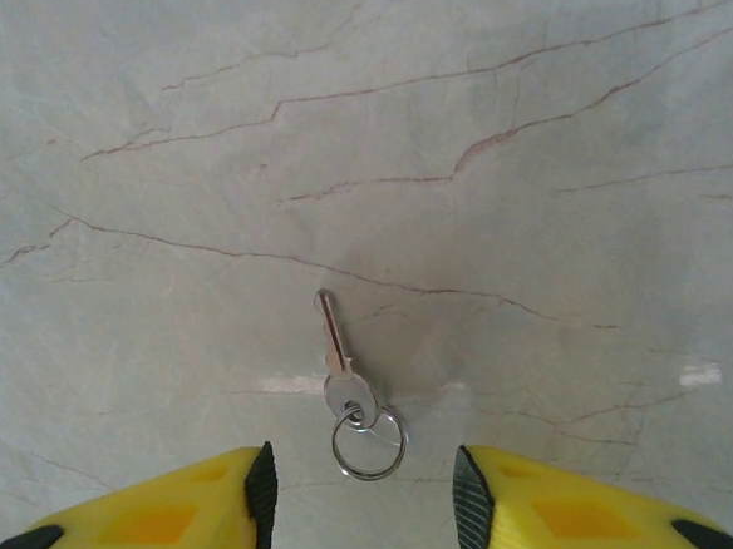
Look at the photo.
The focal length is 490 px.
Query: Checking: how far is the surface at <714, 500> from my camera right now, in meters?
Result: 0.088 m
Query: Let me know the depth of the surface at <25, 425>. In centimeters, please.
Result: 14.8 cm
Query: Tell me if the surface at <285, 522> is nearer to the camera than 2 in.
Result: nope
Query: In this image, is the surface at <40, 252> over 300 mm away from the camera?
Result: nope
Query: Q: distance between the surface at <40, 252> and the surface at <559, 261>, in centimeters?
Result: 12.1 cm
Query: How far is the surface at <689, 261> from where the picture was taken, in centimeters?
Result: 7.7 cm
